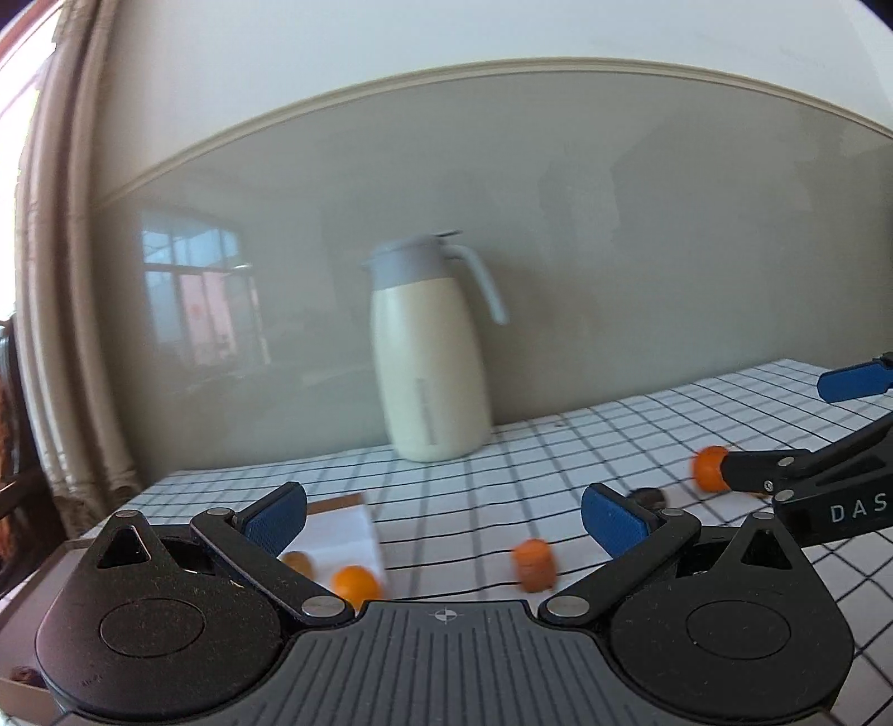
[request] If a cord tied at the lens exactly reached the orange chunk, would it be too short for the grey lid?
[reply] yes
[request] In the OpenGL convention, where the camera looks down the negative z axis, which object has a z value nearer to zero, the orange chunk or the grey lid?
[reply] the orange chunk
